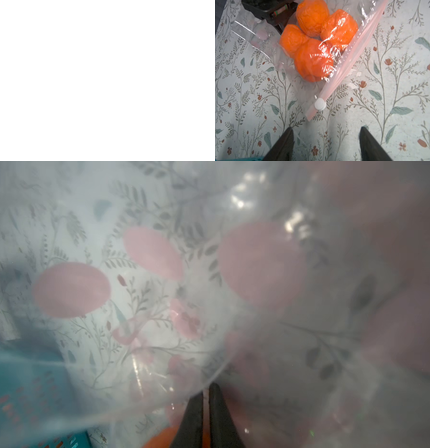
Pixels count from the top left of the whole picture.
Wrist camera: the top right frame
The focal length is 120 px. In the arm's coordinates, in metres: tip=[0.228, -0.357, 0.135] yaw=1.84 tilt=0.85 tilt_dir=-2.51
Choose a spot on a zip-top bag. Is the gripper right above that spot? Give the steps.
Zip-top bag: at (355, 9)
Where the gripper would land: (351, 119)
Gap right in the image ≈ 0.023 m
Gap up in the image ≈ 0.208 m
Image right, in the arm's axes = (cos(yaw), sin(yaw)) = (cos(1.84), sin(1.84)) = (-0.266, 0.964)
Image up, in the arm's axes = (-sin(yaw), cos(yaw)) = (-0.964, -0.266)
Move = gap right × image right + gap up × image up = 0.023 × (-0.266, 0.964) + 0.208 × (-0.964, -0.266) = (-0.207, -0.033) m
Goal = tip + move = (0.228, -0.357) + (-0.207, -0.033) = (0.021, -0.390) m
Length of the move = √((-0.207)² + (-0.033)²) = 0.210 m
Lined up (within 0.02 m)? 0.210 ≥ 0.02, so no
